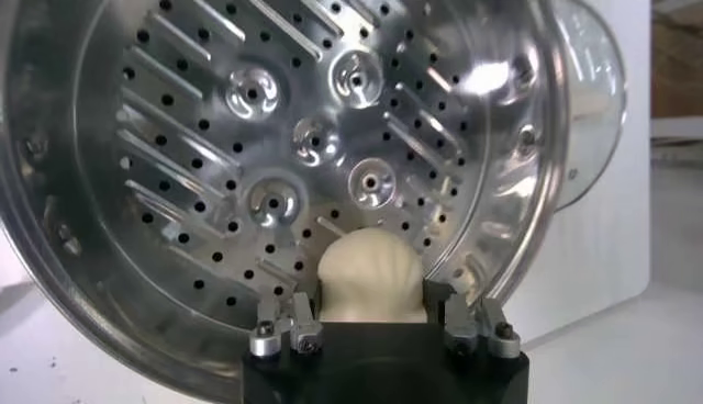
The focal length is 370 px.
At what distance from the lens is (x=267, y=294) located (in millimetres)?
259

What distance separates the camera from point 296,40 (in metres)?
0.239

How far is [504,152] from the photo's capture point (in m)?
0.273

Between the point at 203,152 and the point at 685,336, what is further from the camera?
the point at 685,336

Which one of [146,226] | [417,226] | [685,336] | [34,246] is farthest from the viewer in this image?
[685,336]

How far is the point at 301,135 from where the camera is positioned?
0.249 metres

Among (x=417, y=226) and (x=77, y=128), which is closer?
(x=77, y=128)

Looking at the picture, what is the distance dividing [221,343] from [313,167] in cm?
12.8

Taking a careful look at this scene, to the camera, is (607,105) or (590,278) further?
(590,278)

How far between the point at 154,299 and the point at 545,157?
266mm

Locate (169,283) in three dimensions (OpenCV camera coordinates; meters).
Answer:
(-0.122, 0.051, 0.237)

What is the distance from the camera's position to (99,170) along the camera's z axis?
0.215 m

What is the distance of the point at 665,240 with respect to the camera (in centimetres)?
78.2

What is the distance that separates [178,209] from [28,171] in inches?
3.23

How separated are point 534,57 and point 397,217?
0.467ft

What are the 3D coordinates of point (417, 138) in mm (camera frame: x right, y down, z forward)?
(47, -51, 276)

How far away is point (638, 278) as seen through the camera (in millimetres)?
596

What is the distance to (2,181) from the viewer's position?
149mm

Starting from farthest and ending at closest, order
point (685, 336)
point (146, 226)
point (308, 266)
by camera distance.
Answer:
1. point (685, 336)
2. point (308, 266)
3. point (146, 226)

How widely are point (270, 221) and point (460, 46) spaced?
7.51 inches

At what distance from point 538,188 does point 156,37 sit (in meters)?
0.257

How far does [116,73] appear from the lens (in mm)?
210

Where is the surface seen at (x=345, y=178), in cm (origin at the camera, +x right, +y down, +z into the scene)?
(-0.7, -2.0, 26.5)
